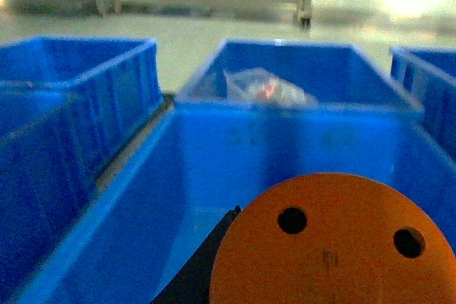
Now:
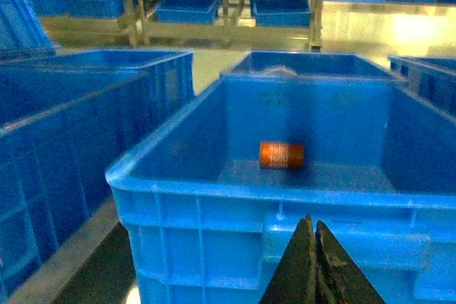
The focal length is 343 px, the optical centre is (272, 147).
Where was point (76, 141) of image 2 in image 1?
out of view
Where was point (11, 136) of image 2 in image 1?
out of view
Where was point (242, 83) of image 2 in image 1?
[202, 117]
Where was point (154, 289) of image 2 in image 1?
out of view
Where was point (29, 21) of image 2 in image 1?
out of view
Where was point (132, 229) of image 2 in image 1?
out of view
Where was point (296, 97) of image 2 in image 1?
[276, 134]
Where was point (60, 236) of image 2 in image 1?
out of view
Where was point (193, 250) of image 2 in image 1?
out of view
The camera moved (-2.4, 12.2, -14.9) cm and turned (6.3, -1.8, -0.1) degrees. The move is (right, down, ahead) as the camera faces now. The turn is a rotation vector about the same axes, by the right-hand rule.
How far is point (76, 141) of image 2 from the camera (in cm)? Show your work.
Same point in image 1: out of view, so can't triangulate
Depth by eye: about 41.8 cm
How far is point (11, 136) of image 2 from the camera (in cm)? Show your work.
Same point in image 1: out of view, so can't triangulate
Depth by eye: about 30.9 cm
